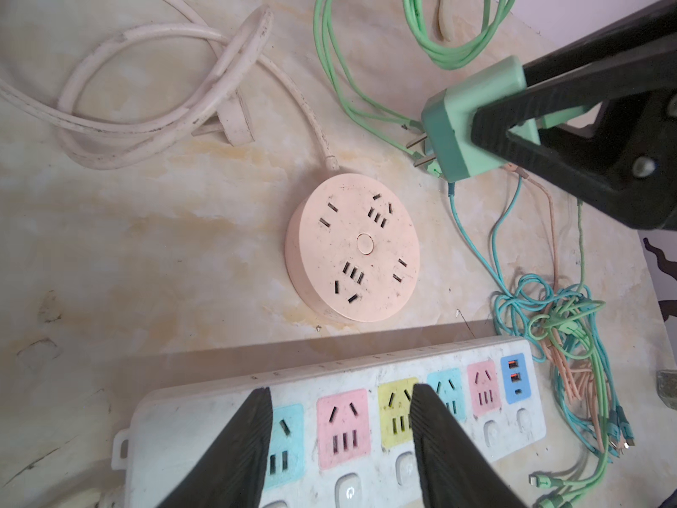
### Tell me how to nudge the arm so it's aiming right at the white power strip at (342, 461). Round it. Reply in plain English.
0 cm right and 9 cm down.

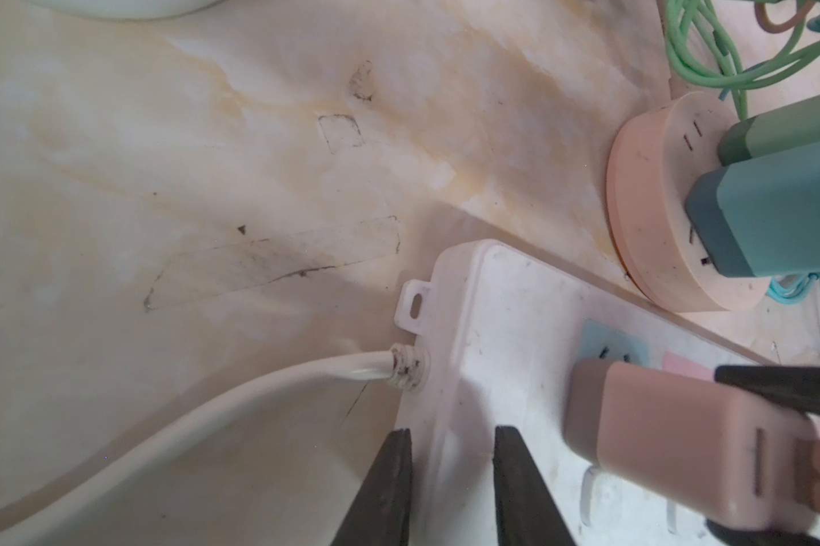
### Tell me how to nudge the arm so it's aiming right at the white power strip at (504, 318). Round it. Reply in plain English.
2 cm right and 2 cm up.

